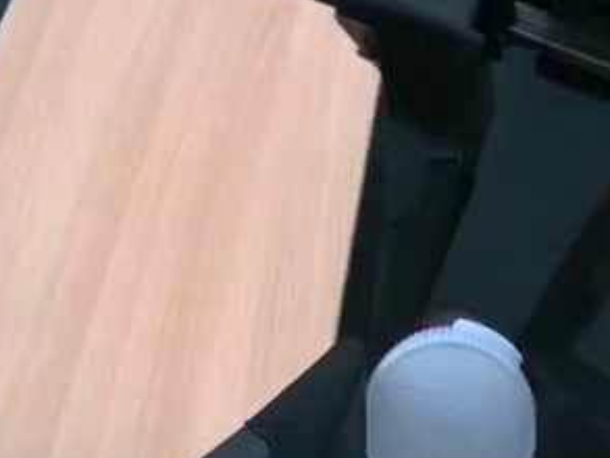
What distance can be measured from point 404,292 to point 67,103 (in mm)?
256

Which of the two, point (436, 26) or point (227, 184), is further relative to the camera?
point (227, 184)

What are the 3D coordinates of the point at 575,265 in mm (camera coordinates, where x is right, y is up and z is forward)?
(49, -7, 118)

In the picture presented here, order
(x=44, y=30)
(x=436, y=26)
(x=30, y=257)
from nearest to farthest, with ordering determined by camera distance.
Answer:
1. (x=436, y=26)
2. (x=30, y=257)
3. (x=44, y=30)

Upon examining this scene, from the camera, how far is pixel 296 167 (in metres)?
0.311

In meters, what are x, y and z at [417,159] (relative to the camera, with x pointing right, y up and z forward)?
(0.021, 0.013, 0.123)

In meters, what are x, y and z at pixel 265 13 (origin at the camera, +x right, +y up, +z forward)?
(-0.019, 0.108, 0.351)

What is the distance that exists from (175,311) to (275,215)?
0.059m

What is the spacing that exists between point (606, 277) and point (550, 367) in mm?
31

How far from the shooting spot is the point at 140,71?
34.1cm

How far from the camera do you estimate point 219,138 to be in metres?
0.321

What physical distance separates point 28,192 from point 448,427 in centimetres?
27.3

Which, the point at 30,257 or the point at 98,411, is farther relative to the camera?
the point at 30,257

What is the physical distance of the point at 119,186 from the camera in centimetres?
31.4

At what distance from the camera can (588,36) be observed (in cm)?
12.0

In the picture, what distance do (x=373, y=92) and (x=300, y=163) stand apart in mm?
51

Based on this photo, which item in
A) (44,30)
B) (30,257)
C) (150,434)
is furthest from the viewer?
(44,30)

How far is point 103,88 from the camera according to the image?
0.338 meters

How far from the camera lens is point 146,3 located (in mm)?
359

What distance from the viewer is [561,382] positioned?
0.088 meters

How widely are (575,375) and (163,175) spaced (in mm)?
252

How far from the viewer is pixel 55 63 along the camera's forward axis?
34.6 centimetres

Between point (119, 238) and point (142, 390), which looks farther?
point (119, 238)
